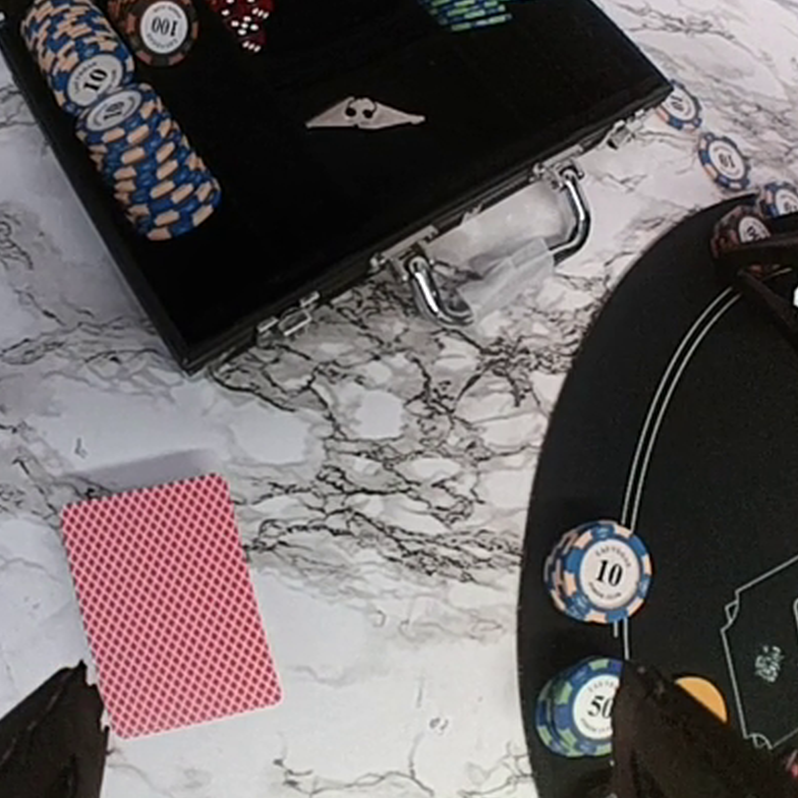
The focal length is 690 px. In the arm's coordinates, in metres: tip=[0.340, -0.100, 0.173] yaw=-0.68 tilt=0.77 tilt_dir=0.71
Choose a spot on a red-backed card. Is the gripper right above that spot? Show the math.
Red-backed card: pixel (157, 560)
Spot straight below the gripper: (283, 630)
Offset right in the image ~ -0.047 m
Offset up in the image ~ 0.025 m
Image right, in the arm's axes = (cos(yaw), sin(yaw)) = (cos(-0.68), sin(-0.68)) = (0.778, -0.629)
Image up, in the arm's axes = (-sin(yaw), cos(yaw)) = (0.629, 0.778)
Move = offset right * image right + offset up * image up = -0.047 * (0.778, -0.629) + 0.025 * (0.629, 0.778) = (-0.021, 0.049) m
New position = tip + move = (0.340, -0.100) + (-0.021, 0.049) = (0.319, -0.051) m
Distance to move = sqrt((-0.021)**2 + 0.049**2) = 0.053 m
Lined up (within 0.02 m)? 0.053 >= 0.02, so no
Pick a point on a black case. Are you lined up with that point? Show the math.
Black case: pixel (514, 94)
Spot straight below the gripper: (283, 630)
Offset right in the image ~ 0.109 m
Offset up in the image ~ 0.244 m
Image right, in the arm's axes = (cos(yaw), sin(yaw)) = (cos(-0.68), sin(-0.68)) = (0.778, -0.629)
Image up, in the arm's axes = (-sin(yaw), cos(yaw)) = (0.629, 0.778)
Move = offset right * image right + offset up * image up = 0.109 * (0.778, -0.629) + 0.244 * (0.629, 0.778) = (0.238, 0.121) m
New position = tip + move = (0.340, -0.100) + (0.238, 0.121) = (0.578, 0.021) m
Distance to move = sqrt(0.238**2 + 0.121**2) = 0.267 m
Lined up (within 0.02 m)? 0.267 >= 0.02, so no
